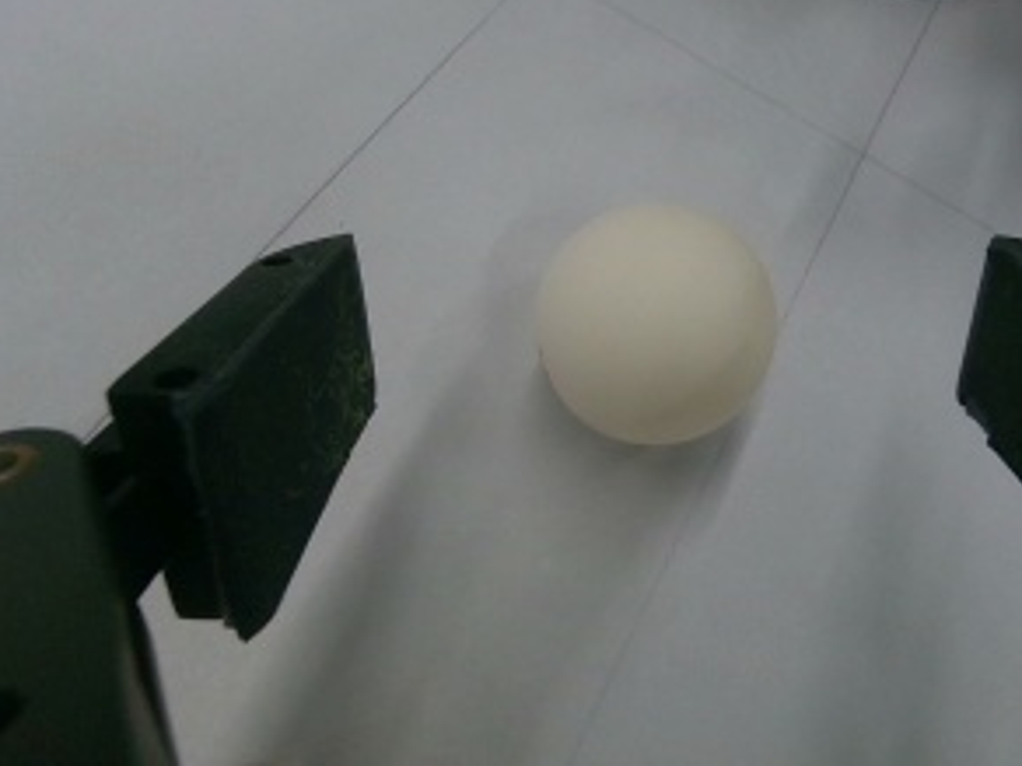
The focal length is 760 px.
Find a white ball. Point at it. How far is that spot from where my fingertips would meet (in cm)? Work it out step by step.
Where the fingertips would meet: at (652, 313), depth ≈ 10.8 cm
White ball: at (659, 327), depth ≈ 11.0 cm
Forward = object depth - fingertip depth = 11.0 - 10.8 = 0.2 cm
Right of the fingertips ≈ 0.1 cm
Down from the fingertips ≈ 0.2 cm
Straight-line distance = sqrt(forward^2 + right^2 + down^2) = sqrt(0.2^2 + 0.1^2 + 0.2^2) = 0.3 cm
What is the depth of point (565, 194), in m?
0.161
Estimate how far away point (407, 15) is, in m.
0.171
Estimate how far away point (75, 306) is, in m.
0.128
